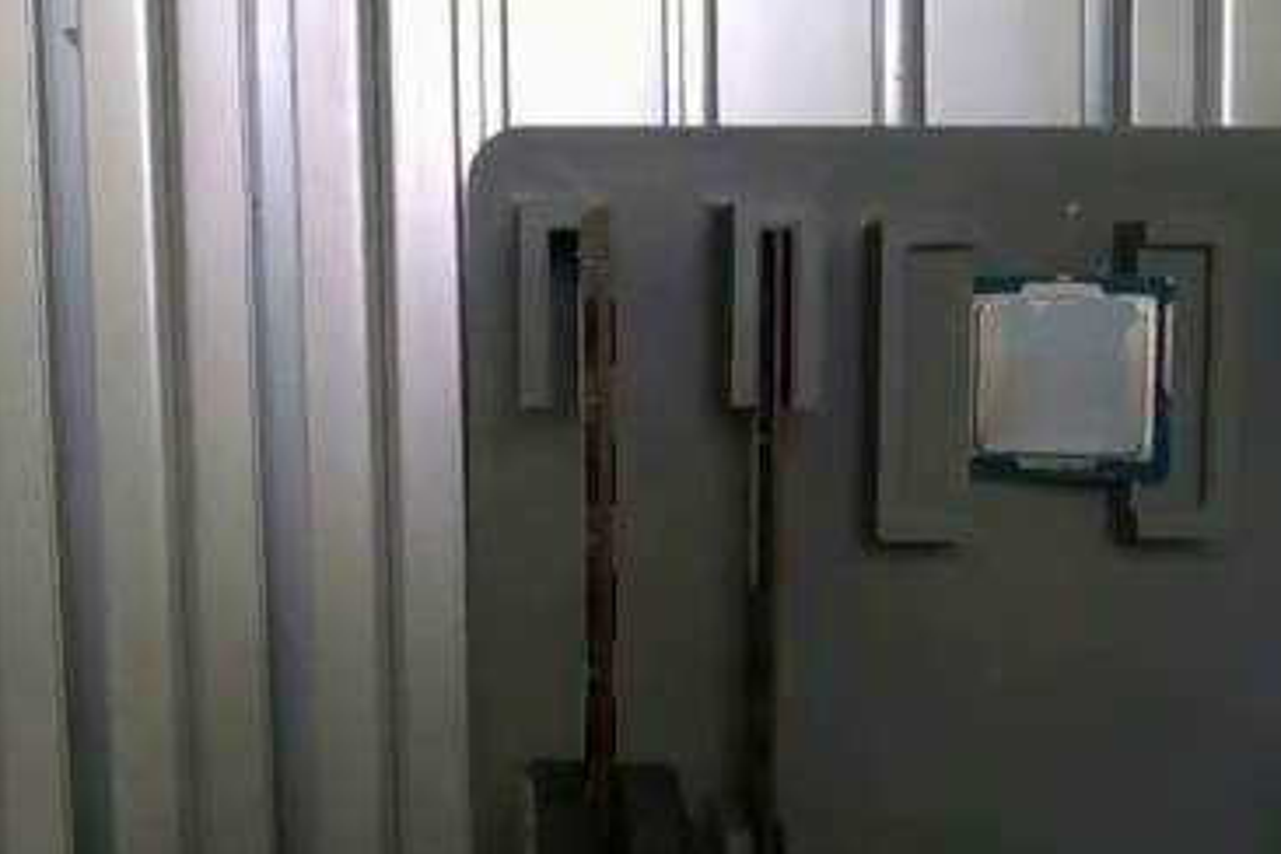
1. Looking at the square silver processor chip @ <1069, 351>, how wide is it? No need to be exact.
Around 3 centimetres across.
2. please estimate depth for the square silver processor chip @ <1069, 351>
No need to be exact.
Close to 25 centimetres.
